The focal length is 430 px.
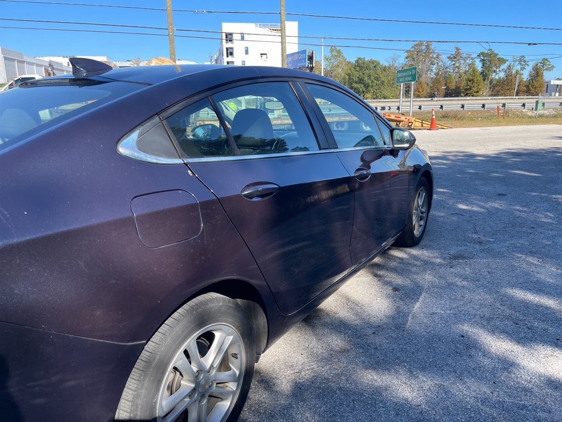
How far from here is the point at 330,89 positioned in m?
3.25

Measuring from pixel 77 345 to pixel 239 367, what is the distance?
873 mm

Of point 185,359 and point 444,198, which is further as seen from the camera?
point 444,198

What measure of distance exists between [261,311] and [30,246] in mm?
1211

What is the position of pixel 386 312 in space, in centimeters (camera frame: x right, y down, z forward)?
(81, 78, 329)

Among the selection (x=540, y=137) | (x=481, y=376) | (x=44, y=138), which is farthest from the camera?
(x=540, y=137)

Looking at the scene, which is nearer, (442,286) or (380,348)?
(380,348)

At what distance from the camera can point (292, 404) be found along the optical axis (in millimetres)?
2350

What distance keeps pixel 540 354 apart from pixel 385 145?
190 centimetres

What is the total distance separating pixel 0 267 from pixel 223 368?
1111 mm

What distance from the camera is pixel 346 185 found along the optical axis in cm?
286

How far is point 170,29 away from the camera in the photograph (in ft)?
65.3

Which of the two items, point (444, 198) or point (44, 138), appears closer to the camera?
point (44, 138)

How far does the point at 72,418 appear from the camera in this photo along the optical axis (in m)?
1.45

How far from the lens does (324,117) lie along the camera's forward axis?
297 cm

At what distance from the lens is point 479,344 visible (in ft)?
9.30

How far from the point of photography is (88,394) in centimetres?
148

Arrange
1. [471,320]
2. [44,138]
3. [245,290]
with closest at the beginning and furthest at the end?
[44,138] → [245,290] → [471,320]

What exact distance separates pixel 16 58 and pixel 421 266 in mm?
46267

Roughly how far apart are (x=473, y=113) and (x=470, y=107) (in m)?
4.02

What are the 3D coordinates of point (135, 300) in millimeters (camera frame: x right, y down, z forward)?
(-528, 324, 1562)

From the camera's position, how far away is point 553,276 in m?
3.79

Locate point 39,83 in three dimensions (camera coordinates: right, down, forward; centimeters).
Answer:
(-144, -76, 256)
